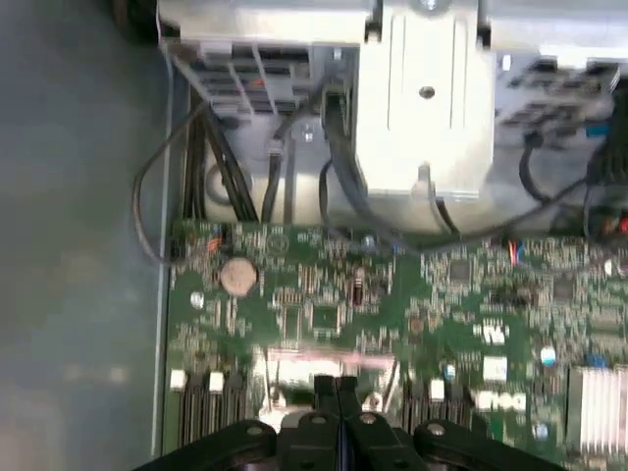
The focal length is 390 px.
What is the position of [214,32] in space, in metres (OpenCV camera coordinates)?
(-0.035, -0.075, 0.139)

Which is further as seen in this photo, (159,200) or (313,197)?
(313,197)

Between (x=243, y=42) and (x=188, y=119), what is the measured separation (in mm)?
71

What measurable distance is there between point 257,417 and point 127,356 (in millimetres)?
80

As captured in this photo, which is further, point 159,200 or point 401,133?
point 159,200

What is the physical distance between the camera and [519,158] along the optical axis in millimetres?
230

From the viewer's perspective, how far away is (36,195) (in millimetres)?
112

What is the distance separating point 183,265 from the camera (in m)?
0.22

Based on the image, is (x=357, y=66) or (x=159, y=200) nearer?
(x=357, y=66)

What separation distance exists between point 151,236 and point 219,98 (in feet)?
0.26

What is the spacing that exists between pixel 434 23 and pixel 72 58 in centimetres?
12.4

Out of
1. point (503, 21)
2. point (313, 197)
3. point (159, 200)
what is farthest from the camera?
point (313, 197)

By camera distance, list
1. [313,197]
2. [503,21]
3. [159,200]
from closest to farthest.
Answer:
1. [503,21]
2. [159,200]
3. [313,197]

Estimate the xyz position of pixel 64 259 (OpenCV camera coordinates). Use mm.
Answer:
(-82, 7, 128)

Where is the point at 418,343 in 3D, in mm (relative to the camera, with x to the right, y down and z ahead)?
(59, 58, 216)

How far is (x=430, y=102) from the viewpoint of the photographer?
13.5 cm

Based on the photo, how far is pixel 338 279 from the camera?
0.22 metres

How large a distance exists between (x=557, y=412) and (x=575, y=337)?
0.142 feet

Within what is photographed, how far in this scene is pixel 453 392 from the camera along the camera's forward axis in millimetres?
198

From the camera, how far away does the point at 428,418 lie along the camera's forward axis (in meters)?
0.21

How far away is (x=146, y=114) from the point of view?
186mm

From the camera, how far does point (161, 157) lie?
203 mm

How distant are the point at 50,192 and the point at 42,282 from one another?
0.090ft
